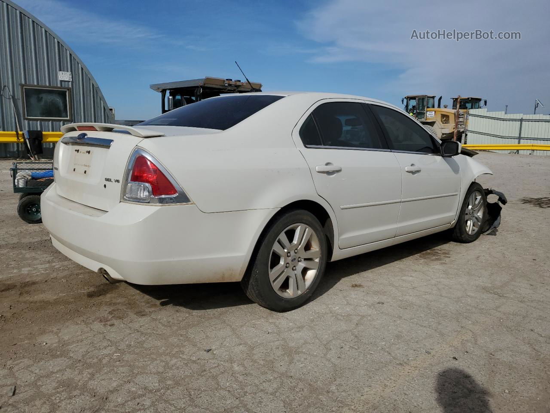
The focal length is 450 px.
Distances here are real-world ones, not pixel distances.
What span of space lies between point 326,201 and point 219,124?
971mm

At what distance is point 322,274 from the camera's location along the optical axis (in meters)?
3.63

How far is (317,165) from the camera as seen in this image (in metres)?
3.38

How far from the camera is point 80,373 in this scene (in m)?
2.47

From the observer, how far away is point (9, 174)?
1164cm

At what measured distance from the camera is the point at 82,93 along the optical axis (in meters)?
15.9

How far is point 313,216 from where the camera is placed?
338 centimetres

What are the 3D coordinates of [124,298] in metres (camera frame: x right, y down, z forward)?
(-1.17, 0.71, 3.54)

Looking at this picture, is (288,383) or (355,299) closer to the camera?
(288,383)

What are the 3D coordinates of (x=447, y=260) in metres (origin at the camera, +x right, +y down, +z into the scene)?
(1.80, 0.57, 4.75)

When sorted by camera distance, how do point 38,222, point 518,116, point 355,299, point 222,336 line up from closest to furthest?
point 222,336, point 355,299, point 38,222, point 518,116

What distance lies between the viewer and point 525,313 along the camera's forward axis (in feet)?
11.1

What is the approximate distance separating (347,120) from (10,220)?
5.00 meters

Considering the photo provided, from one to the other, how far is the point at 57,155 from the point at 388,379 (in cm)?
286

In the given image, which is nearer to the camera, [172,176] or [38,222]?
[172,176]

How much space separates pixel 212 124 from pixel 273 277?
119 centimetres

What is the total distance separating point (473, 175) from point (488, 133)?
87.1 feet

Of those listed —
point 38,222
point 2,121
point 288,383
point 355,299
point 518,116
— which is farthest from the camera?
point 518,116

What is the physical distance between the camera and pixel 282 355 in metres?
2.72

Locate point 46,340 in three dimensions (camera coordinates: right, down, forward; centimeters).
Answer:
(-142, 83, 283)

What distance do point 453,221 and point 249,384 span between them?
351 centimetres

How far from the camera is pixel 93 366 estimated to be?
254 cm

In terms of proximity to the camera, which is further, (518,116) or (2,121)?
(518,116)
